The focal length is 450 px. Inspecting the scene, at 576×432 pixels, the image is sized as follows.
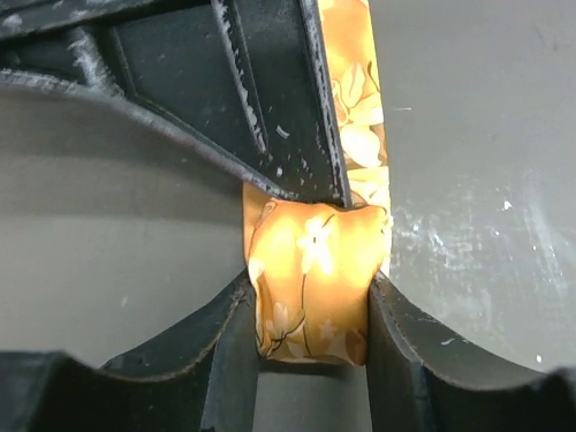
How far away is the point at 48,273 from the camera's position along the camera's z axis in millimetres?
153

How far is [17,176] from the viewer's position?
16.6 cm

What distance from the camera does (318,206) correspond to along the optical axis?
14.1 cm

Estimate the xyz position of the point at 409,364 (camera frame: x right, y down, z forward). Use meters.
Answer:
(0.020, 0.025, 0.074)

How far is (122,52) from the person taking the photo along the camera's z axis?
12.1 cm

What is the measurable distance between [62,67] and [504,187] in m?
0.149

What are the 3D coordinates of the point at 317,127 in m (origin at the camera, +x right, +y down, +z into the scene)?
(0.009, -0.026, 0.132)

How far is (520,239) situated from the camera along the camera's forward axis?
157 mm

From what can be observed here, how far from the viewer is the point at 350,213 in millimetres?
140

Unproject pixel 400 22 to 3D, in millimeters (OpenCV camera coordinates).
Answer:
(48, -83, 192)

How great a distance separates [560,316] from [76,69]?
16.6cm

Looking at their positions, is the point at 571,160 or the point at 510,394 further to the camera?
the point at 571,160

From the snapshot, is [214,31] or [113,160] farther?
[113,160]

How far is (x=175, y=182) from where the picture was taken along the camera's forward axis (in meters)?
0.165

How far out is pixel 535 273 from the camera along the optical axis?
0.500 feet

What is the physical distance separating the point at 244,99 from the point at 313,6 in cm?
3.1

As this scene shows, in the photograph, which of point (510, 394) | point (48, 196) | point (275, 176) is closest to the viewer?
point (510, 394)

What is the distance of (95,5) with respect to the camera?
0.357 ft

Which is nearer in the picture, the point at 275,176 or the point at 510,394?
the point at 510,394

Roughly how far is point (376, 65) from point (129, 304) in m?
0.123

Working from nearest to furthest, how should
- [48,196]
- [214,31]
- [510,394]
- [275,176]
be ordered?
1. [510,394]
2. [214,31]
3. [275,176]
4. [48,196]

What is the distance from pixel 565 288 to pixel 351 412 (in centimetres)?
8.5

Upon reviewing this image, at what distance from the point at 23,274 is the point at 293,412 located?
0.328 feet
